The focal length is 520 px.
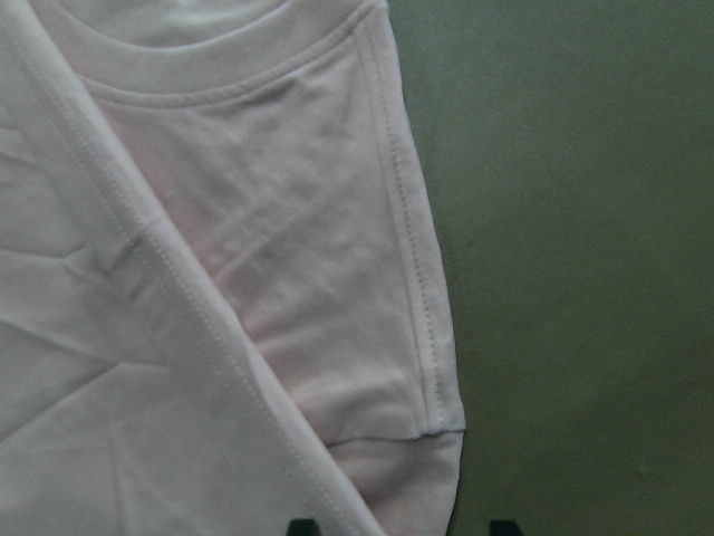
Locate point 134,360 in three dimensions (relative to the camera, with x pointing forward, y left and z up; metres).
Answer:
(0.169, 0.074, -0.031)

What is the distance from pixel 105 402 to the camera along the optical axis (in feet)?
0.56

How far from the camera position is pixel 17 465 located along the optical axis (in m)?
0.17

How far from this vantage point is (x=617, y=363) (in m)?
0.15

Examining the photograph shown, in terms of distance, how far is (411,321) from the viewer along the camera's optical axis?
158mm

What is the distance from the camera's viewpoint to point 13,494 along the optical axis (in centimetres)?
17.1

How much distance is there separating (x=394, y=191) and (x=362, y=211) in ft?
0.04

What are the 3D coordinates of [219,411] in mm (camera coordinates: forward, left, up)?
(165, 44, -46)

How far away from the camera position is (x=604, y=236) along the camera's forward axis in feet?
0.50

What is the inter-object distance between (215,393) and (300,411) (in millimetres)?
28

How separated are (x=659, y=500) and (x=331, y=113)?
0.15 metres

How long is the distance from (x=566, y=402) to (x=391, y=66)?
0.378ft

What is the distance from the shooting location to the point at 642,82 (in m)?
0.15

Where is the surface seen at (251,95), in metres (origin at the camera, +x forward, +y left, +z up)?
(0.169, 0.035, 0.056)

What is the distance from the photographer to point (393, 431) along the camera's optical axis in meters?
0.16

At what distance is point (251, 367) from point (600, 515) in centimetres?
11.2

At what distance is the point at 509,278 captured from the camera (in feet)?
0.51

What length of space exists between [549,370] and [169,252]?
125 millimetres
